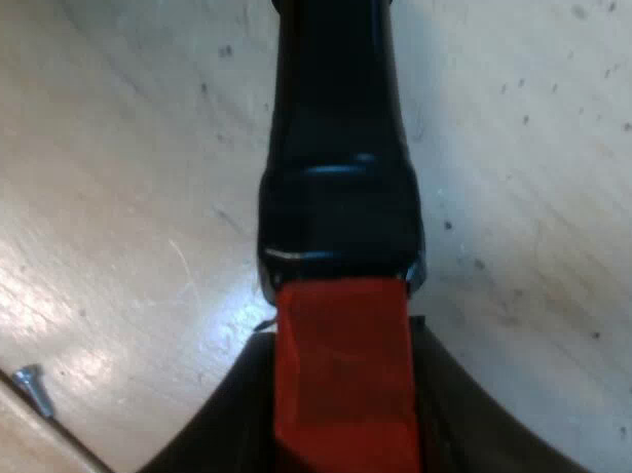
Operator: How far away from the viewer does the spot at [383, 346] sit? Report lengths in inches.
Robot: 3.5 inches
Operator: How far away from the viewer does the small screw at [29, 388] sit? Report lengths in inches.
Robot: 6.2 inches
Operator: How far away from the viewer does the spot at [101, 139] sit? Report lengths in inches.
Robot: 6.8 inches
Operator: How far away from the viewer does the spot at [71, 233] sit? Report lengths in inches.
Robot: 6.6 inches
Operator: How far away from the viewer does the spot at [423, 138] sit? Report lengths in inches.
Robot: 6.9 inches
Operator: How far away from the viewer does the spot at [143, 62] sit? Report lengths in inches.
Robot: 6.9 inches
